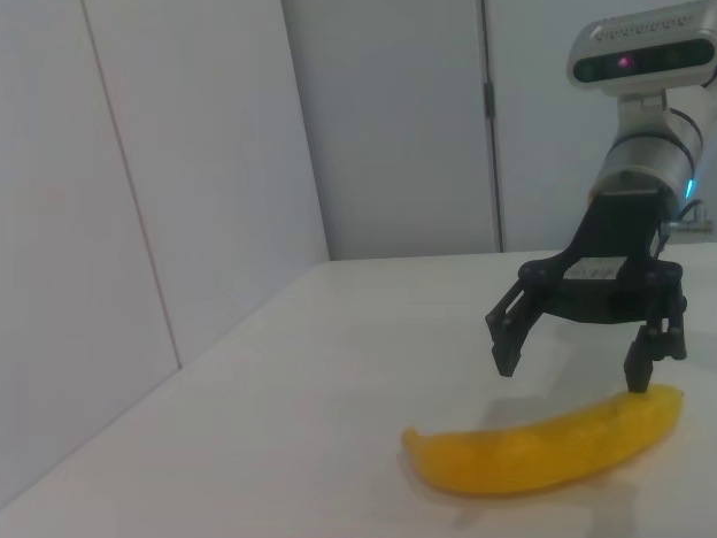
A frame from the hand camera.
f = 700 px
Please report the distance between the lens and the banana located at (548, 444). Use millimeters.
409 millimeters
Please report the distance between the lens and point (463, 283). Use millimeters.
784 millimeters
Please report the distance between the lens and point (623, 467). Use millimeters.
422 millimeters
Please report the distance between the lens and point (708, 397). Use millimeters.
481 millimeters
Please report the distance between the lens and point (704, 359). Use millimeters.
534 millimeters
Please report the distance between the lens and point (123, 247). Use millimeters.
602 millimeters
